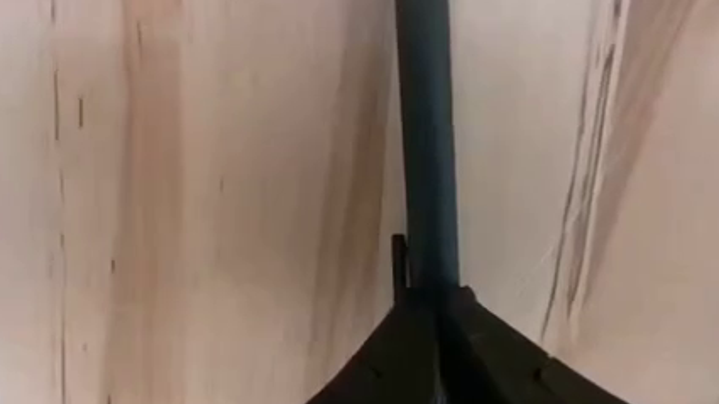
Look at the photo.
Q: Using depth, how far is the thin black pen at column 423, row 95 from the spot at pixel column 601, row 120?
A: 33 mm B: 65 mm
A: A
Q: Judge whether the thin black pen at column 423, row 95 lies more than 200 mm away from the camera.
A: No B: Yes
A: A
Q: i need the depth for the spot at pixel column 36, row 185
A: 63 mm B: 18 mm C: 34 mm D: 117 mm
A: D
Q: I'd like the distance from the camera to the spot at pixel column 229, row 372.
A: 78 mm B: 279 mm C: 120 mm D: 183 mm
A: C
Q: between the spot at pixel column 504, row 345 and the spot at pixel column 24, row 142 which is further from camera
A: the spot at pixel column 24, row 142 B: the spot at pixel column 504, row 345
A: A
